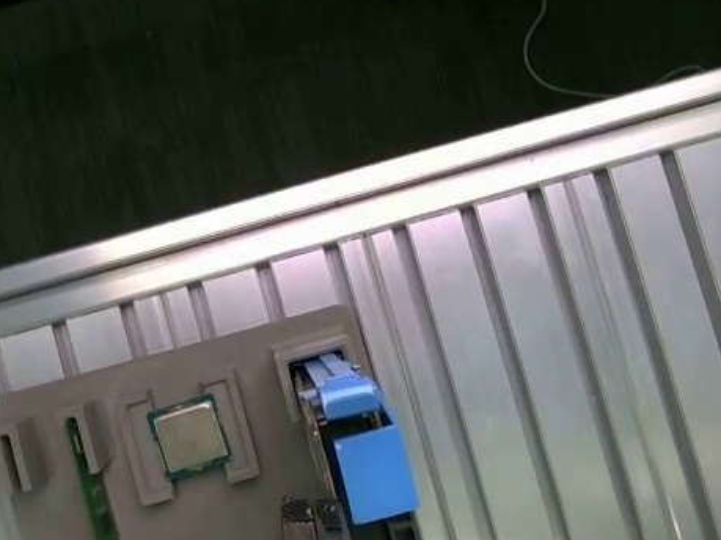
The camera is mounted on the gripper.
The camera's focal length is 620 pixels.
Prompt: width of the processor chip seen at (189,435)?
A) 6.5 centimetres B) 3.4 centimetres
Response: B

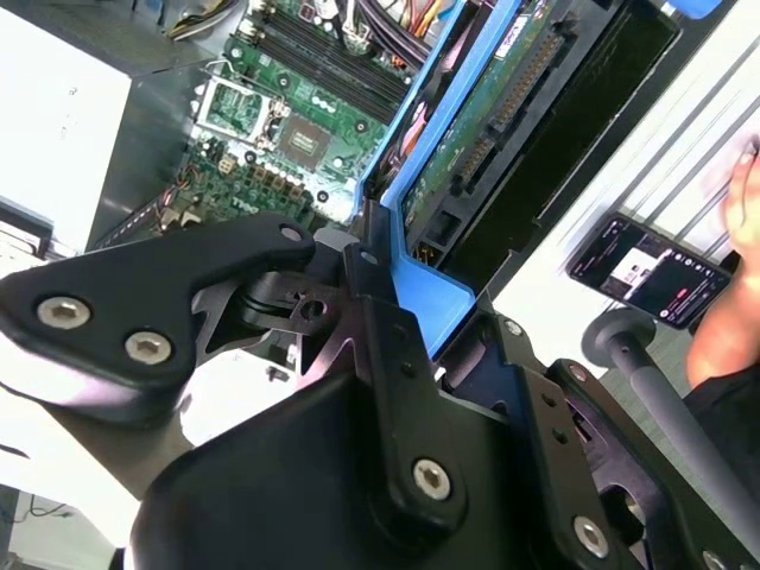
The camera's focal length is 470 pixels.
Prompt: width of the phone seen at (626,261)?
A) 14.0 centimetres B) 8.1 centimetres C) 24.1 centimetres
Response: B

